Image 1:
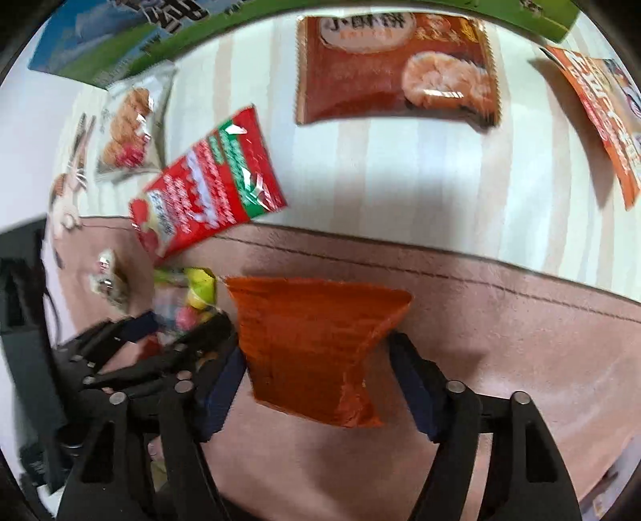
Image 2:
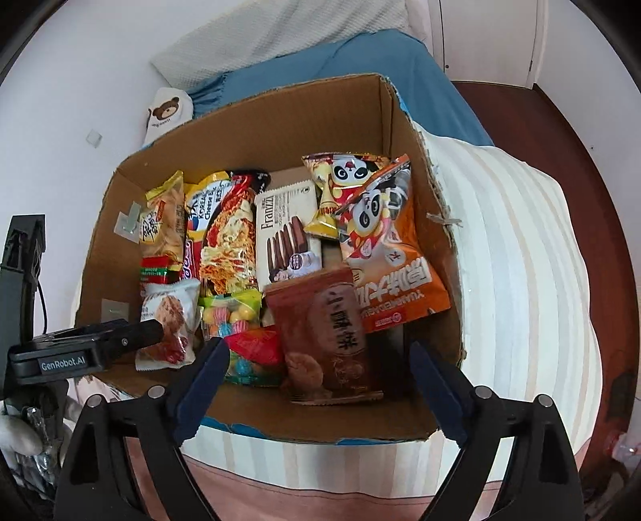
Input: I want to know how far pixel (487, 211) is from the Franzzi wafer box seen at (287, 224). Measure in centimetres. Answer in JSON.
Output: {"estimate_cm": 21.4}
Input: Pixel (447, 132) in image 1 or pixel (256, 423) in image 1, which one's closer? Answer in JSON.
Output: {"estimate": "pixel (447, 132) in image 1"}
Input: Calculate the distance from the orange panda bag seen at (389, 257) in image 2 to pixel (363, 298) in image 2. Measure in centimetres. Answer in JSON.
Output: {"estimate_cm": 3.4}
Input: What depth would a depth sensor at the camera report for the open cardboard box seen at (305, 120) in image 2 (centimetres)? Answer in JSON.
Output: {"estimate_cm": 21.5}
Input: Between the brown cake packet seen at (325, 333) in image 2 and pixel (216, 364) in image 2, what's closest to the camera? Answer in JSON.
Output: {"estimate": "pixel (216, 364) in image 2"}
